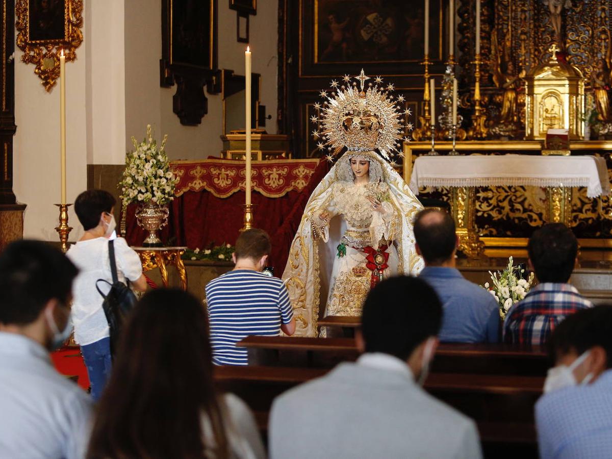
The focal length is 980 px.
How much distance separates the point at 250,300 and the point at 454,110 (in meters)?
5.34

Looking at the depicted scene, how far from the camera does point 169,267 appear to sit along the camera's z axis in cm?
939

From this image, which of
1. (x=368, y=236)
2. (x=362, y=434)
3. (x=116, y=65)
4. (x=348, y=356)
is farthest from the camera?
(x=116, y=65)

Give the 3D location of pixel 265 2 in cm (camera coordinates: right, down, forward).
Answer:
(-59, -328, 1416)

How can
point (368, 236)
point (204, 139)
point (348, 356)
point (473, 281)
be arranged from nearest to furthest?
point (348, 356) < point (368, 236) < point (473, 281) < point (204, 139)

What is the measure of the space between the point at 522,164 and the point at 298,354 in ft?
18.4

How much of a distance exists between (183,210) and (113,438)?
7818mm

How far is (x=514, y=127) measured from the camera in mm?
11687

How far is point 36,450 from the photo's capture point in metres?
2.26

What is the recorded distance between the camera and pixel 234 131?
1079 cm

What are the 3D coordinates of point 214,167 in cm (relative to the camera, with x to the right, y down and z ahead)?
(-91, -61, 970)

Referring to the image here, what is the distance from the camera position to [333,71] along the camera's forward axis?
13.6m

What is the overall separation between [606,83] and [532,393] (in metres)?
9.54

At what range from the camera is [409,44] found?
520 inches

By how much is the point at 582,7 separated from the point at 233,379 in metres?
10.1

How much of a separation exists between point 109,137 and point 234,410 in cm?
860

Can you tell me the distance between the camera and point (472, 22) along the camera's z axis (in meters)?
12.2

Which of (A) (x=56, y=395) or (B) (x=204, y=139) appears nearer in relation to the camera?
(A) (x=56, y=395)

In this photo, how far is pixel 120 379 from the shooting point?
2.16 meters

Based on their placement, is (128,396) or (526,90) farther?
(526,90)

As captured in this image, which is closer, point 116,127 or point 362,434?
point 362,434

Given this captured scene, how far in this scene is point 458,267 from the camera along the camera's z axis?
8.36 meters

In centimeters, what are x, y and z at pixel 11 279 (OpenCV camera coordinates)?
(-72, 12, 239)
